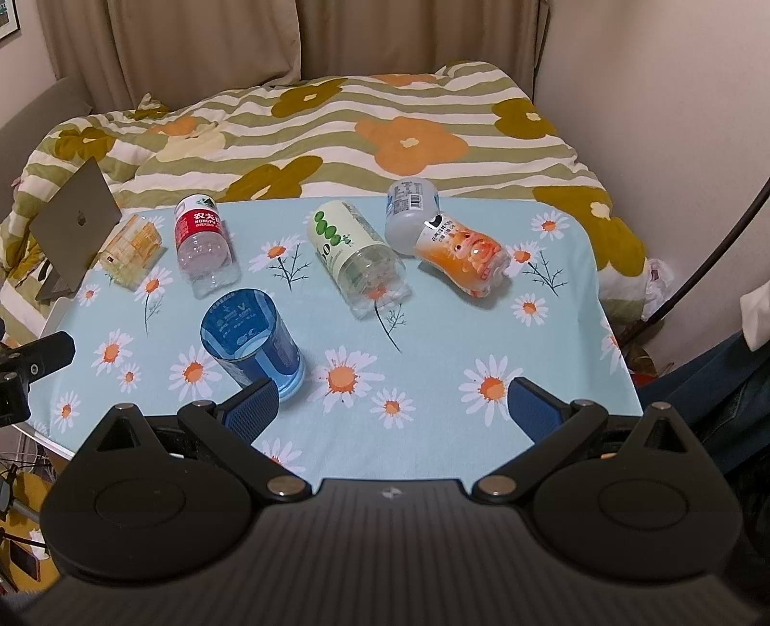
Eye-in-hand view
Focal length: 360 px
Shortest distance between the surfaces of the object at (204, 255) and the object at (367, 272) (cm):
9.3
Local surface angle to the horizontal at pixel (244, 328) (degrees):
83
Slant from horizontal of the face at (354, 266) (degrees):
57
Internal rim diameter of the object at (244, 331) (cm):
5.9
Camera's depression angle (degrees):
56
